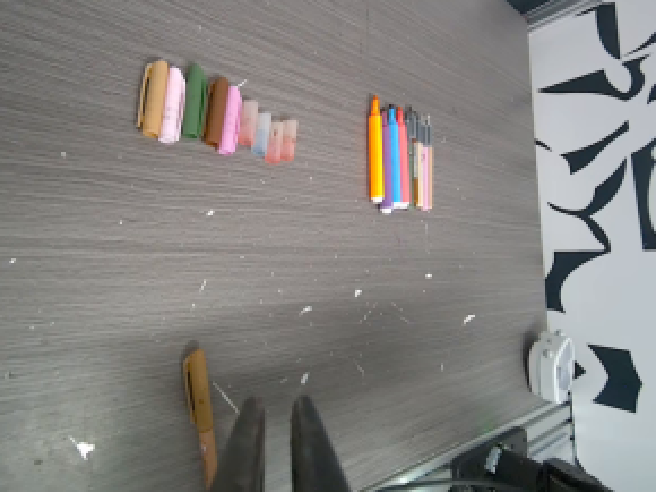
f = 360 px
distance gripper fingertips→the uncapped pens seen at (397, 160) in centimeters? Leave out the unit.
39.4
